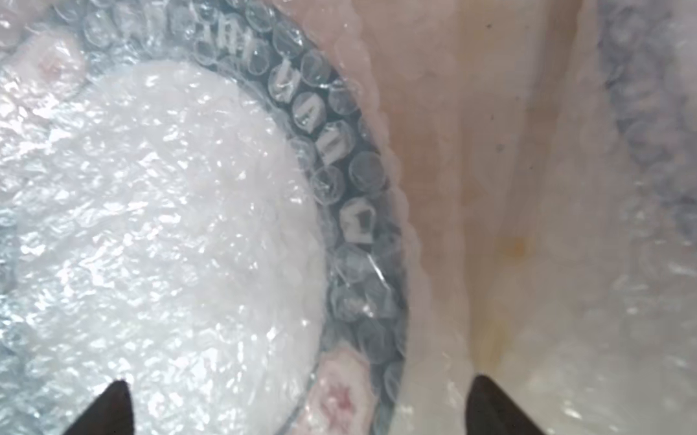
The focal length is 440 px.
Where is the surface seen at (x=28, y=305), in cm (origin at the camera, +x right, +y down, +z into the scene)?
(-14.5, 3.7, 18.3)

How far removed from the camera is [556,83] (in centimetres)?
15.1

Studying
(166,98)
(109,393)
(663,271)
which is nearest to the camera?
(109,393)

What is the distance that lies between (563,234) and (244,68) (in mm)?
126

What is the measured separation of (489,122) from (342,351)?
9.3cm

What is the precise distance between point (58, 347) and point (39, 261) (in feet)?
0.119

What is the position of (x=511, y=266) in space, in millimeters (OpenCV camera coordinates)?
(53, 14, 157)

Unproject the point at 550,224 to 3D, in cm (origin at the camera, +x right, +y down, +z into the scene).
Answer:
(6.4, 0.1, 15.4)

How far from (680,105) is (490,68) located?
54 mm

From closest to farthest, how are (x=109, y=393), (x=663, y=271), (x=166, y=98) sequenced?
1. (x=109, y=393)
2. (x=663, y=271)
3. (x=166, y=98)

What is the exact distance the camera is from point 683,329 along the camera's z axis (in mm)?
149

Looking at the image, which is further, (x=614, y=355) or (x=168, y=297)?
(x=168, y=297)

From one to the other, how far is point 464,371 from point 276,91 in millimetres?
115

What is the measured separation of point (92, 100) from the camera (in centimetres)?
17.3

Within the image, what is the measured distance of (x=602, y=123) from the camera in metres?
0.148

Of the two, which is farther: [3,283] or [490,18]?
[3,283]

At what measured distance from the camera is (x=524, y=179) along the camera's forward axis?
15.5 cm

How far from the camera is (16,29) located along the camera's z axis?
177 millimetres

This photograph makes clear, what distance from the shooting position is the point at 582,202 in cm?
15.1

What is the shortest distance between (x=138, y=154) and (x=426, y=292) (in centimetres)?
12.5

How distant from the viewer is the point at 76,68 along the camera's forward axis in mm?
174

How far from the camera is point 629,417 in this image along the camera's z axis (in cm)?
15.3

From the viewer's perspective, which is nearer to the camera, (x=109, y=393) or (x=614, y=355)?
(x=109, y=393)
